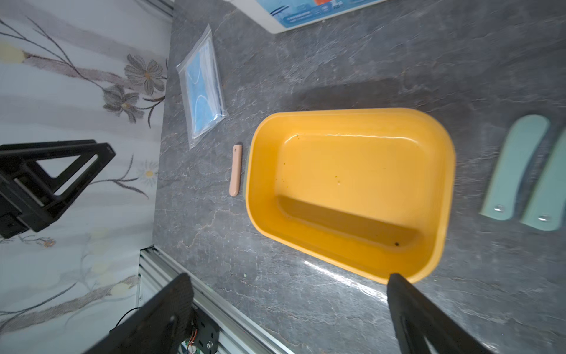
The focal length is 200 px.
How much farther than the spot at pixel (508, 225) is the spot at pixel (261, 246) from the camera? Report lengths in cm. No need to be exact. ~18 centimeters
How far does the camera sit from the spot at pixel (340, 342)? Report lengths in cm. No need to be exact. ~29 centimeters
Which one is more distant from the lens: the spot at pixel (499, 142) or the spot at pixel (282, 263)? The spot at pixel (282, 263)
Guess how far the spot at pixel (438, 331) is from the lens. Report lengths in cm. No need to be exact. ~7 centimeters
